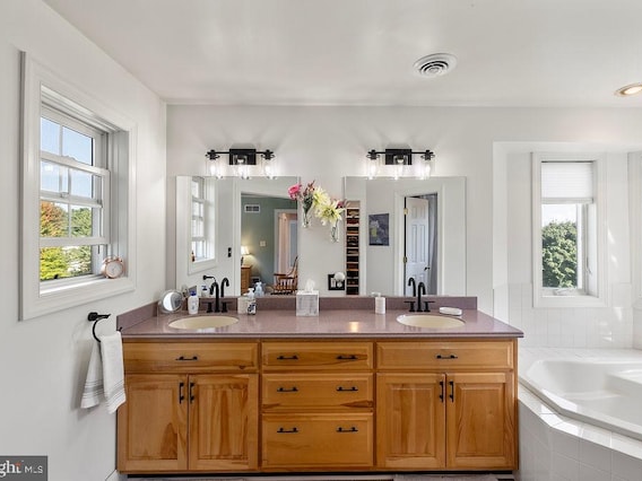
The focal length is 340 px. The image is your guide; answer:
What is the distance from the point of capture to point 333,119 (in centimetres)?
250

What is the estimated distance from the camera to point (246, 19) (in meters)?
1.56

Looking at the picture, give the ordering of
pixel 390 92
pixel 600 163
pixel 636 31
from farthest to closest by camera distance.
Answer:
1. pixel 600 163
2. pixel 390 92
3. pixel 636 31

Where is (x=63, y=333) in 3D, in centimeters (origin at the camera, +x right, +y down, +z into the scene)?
(-118, 43, 158)

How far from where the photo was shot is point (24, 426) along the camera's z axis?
139 cm

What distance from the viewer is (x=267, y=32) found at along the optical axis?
5.39ft

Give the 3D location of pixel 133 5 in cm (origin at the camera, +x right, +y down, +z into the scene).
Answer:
(-81, -102, 149)

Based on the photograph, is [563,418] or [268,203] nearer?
[563,418]

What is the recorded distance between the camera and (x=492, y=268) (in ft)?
8.12

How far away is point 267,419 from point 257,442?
135 mm

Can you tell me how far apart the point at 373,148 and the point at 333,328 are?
136 cm

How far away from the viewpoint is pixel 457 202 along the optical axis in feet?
8.18

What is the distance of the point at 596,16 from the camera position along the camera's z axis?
1.48 m

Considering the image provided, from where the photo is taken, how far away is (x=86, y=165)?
1.87 m

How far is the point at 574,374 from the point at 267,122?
2.86 meters

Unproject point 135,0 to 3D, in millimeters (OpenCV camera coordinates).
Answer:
(-790, -1023, 1458)

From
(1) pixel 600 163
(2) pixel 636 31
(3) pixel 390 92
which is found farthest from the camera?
(1) pixel 600 163

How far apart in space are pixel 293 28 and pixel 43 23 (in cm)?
106

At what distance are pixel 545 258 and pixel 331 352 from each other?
2079mm

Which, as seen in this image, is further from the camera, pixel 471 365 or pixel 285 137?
pixel 285 137

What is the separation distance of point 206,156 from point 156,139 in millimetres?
338

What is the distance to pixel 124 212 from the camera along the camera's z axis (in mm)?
2033

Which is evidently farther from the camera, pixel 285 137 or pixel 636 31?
pixel 285 137
